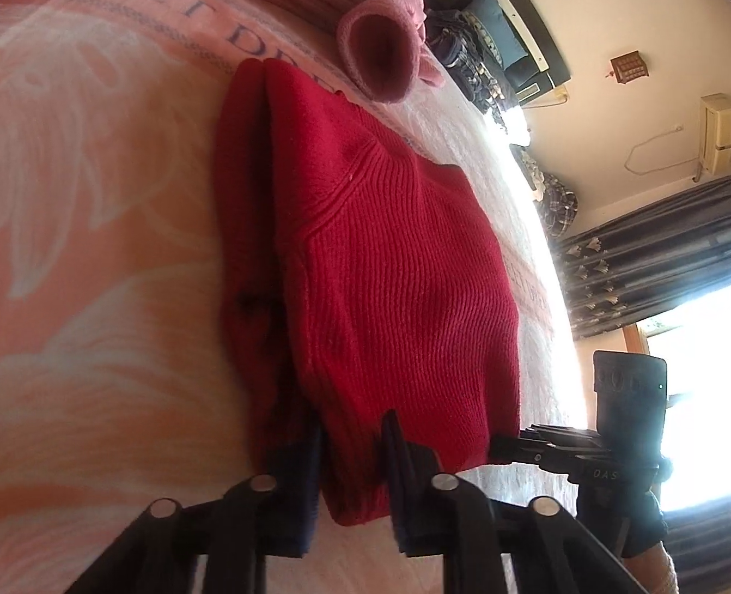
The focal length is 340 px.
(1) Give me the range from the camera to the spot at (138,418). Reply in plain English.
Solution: From the lens, the spot at (138,418) is about 8.3 cm away.
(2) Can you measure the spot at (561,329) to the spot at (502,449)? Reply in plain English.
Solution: The distance separating the spot at (561,329) and the spot at (502,449) is roughly 76.7 cm.
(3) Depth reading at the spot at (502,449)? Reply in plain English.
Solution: The z-distance from the camera to the spot at (502,449) is 19.5 cm.
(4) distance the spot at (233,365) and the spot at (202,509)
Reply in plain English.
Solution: The distance from the spot at (233,365) to the spot at (202,509) is 6.2 cm.
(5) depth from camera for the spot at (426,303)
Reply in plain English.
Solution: In this image, the depth of the spot at (426,303) is roughly 16.5 cm.
